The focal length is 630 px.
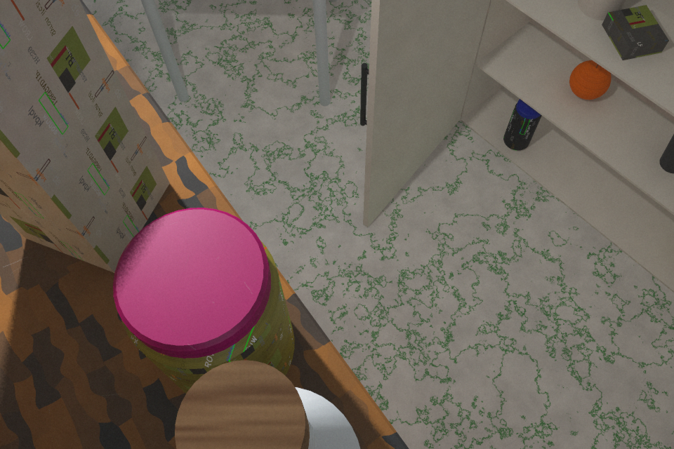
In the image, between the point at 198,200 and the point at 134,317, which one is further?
the point at 198,200

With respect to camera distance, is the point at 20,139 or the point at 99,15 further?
the point at 99,15

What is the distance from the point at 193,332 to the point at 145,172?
0.560ft

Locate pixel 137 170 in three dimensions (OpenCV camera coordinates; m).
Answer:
(-0.126, -0.034, 0.397)

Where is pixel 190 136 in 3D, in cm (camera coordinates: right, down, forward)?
(-37.9, -22.8, 162.2)

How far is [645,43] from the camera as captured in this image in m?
1.13

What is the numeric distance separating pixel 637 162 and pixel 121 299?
1.26 m

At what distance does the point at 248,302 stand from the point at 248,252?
2.5 cm

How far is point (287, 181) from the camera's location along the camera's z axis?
1554 mm

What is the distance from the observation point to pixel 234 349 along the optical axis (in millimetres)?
285

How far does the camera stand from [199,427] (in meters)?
0.14

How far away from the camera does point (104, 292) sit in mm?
408

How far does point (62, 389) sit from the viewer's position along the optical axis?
379 mm

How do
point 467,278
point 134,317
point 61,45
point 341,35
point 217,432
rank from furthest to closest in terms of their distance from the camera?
1. point 341,35
2. point 467,278
3. point 61,45
4. point 134,317
5. point 217,432

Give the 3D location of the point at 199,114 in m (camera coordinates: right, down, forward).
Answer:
(-0.364, -0.292, 1.654)

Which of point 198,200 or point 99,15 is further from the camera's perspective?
point 99,15

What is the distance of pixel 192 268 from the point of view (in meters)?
0.28

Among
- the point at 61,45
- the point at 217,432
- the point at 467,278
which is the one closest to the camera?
the point at 217,432

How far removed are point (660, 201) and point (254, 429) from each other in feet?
4.28

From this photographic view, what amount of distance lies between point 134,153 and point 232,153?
1224 millimetres

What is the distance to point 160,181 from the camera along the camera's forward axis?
0.43 meters

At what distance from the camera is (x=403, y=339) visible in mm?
1363

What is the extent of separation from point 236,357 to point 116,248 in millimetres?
158
